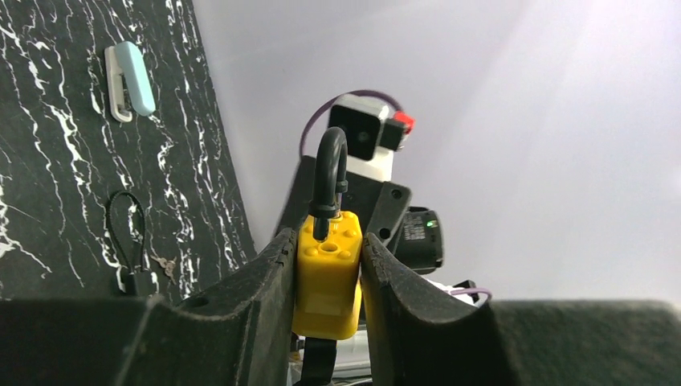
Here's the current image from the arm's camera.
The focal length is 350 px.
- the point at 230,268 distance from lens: 68.0 centimeters
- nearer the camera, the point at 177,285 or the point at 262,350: The point at 262,350
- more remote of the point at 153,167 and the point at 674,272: The point at 674,272
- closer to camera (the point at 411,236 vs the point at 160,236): The point at 411,236
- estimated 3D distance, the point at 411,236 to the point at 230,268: 46.7 centimeters
